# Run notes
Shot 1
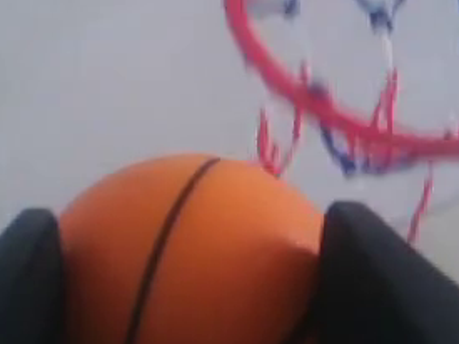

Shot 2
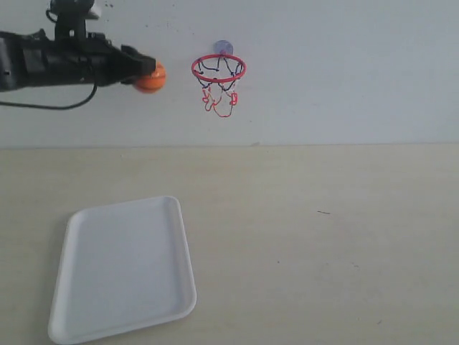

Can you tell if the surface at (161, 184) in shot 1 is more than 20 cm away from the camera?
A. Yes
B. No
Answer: B.
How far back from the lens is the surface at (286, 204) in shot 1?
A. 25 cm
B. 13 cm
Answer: B.
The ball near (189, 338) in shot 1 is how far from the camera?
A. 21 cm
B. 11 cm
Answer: B.
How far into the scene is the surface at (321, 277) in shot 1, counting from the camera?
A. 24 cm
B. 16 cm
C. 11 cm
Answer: C.
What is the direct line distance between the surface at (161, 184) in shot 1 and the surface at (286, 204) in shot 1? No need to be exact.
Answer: 2 cm
